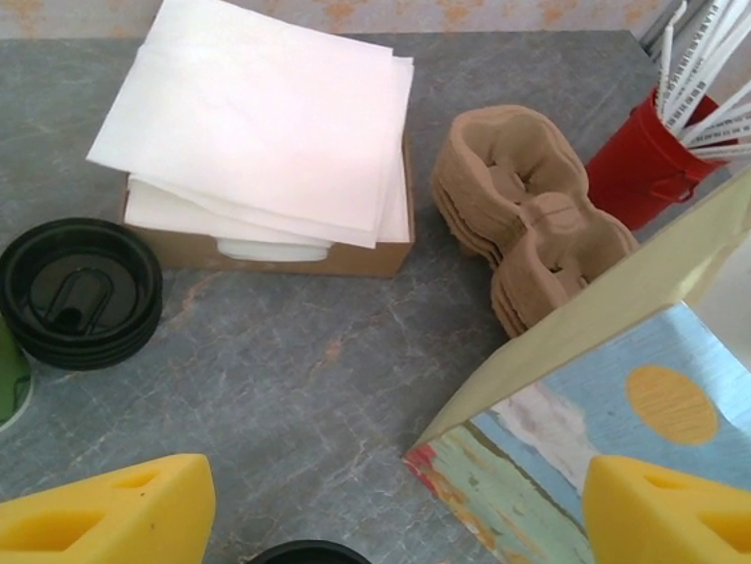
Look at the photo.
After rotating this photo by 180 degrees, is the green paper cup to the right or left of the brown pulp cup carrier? Right
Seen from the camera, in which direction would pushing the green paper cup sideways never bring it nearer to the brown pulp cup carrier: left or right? Left
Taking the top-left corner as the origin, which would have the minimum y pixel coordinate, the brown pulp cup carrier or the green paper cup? The brown pulp cup carrier
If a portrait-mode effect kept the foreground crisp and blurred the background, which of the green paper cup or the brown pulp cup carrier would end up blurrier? The brown pulp cup carrier
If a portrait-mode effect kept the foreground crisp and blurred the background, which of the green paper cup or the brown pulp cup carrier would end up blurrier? The brown pulp cup carrier
